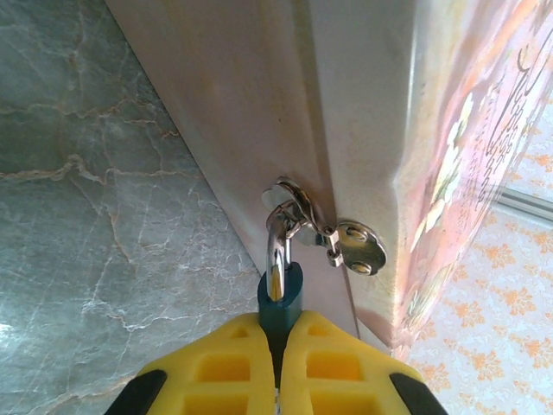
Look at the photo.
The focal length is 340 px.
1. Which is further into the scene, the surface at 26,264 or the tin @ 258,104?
It would be the surface at 26,264.
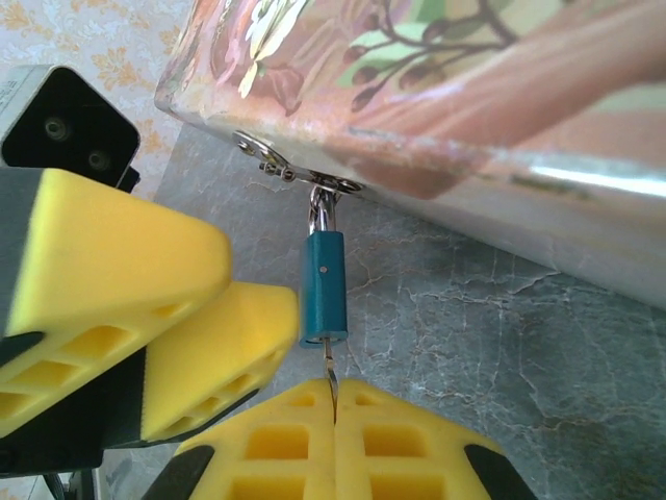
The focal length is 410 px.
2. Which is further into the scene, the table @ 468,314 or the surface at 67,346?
It would be the table @ 468,314.
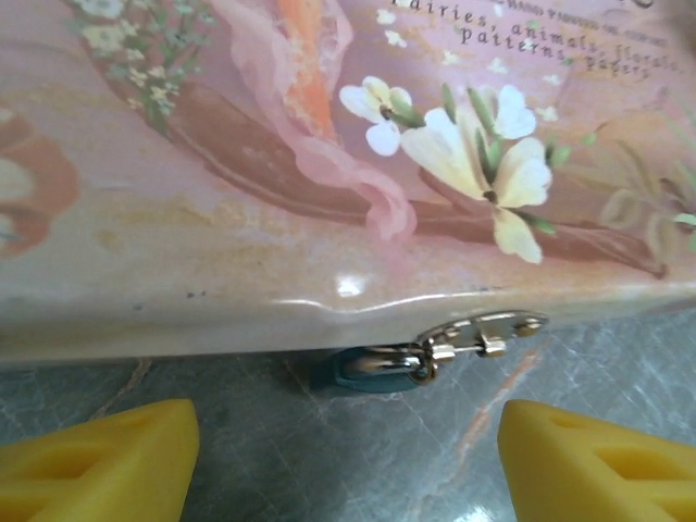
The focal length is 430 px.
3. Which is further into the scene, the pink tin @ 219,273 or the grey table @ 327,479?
It would be the grey table.
